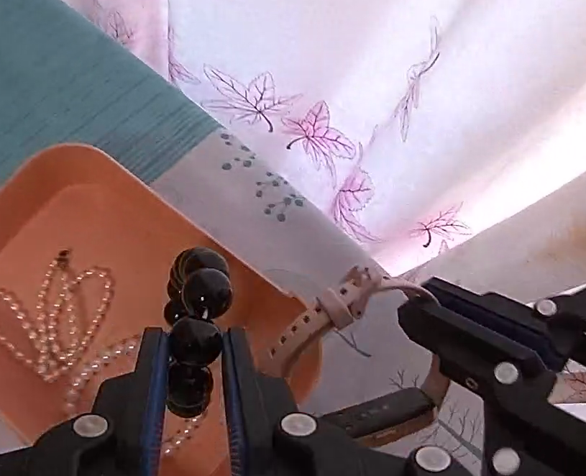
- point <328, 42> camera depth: 0.34 meters
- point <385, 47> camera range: 0.32 meters
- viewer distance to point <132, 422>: 0.07 meters
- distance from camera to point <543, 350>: 0.12 meters
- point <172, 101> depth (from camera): 0.27 meters
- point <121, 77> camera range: 0.27 meters
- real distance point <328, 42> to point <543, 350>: 0.30 meters
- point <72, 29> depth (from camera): 0.27 meters
